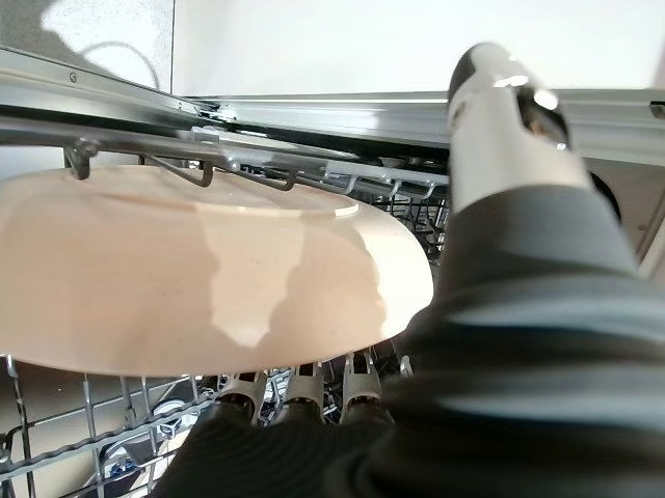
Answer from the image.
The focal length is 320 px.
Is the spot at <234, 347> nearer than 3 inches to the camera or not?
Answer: yes
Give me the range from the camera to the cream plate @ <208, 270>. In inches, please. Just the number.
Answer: 2.6
